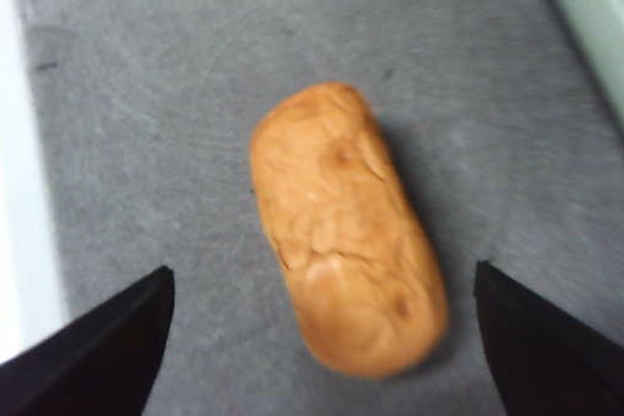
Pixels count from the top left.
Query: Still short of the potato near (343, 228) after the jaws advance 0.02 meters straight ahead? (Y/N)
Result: Y.
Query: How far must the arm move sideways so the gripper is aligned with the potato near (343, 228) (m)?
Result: Just about 0.005 meters right.
